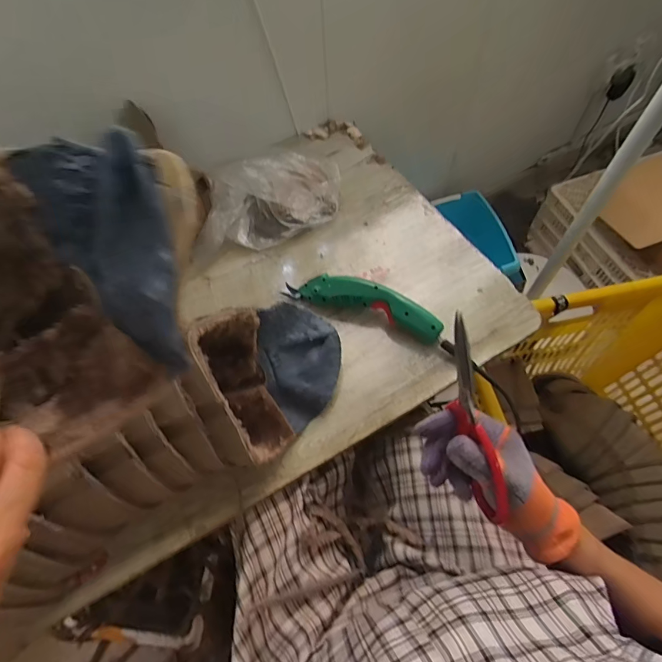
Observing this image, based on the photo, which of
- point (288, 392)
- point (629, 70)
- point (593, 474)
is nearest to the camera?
point (288, 392)

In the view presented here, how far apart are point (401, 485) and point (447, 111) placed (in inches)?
48.73

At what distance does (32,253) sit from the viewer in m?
0.263

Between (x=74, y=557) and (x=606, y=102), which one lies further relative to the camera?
(x=606, y=102)

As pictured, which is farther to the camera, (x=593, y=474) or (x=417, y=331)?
(x=593, y=474)

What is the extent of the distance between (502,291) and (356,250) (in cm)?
24.2

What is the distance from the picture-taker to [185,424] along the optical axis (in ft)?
1.358

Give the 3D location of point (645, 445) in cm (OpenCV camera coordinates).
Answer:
(68.3, 25.0, 87.7)

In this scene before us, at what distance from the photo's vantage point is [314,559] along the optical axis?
0.486 metres

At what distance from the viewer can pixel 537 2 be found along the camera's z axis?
101.4 cm

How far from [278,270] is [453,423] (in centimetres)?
41.4

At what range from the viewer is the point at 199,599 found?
2.437ft

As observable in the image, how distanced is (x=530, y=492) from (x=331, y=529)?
28.2cm

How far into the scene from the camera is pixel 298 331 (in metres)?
0.538

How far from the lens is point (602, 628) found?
0.917ft

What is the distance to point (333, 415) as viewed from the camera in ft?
1.787

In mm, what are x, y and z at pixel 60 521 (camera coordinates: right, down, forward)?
(-265, 186, 394)

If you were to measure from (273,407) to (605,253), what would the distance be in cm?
102.5

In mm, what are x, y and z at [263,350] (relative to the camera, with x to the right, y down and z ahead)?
(-86, 24, 513)

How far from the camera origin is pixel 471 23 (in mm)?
1116

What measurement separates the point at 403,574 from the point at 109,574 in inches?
13.55

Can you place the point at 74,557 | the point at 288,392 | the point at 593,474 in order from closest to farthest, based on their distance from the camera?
1. the point at 74,557
2. the point at 288,392
3. the point at 593,474
